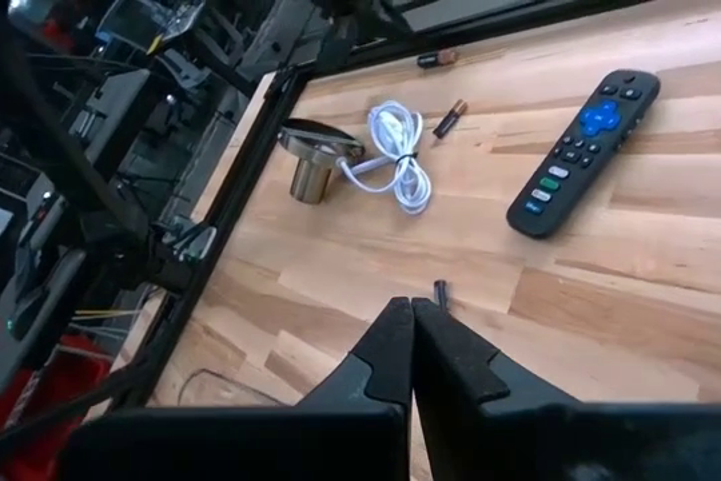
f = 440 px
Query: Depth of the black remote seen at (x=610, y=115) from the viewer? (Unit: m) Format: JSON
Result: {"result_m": 0.304}
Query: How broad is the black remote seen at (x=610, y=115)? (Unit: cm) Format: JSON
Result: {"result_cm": 3.9}
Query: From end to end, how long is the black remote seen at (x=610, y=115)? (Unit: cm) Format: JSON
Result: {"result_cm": 14.1}
